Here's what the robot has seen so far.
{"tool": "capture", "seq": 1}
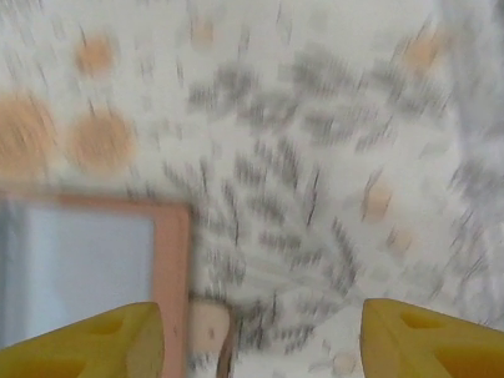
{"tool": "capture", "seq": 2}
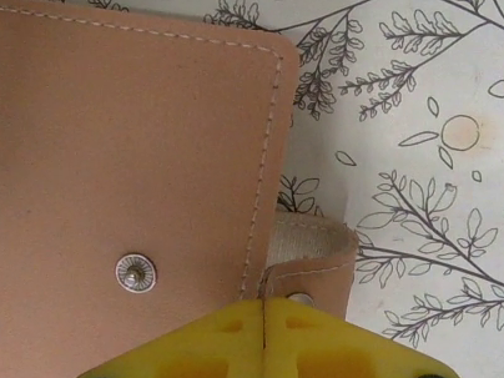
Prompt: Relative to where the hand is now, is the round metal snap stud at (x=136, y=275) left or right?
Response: left

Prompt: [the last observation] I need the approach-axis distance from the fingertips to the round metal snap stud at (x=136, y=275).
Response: 1.0 cm

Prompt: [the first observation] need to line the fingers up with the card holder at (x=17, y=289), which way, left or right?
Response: left

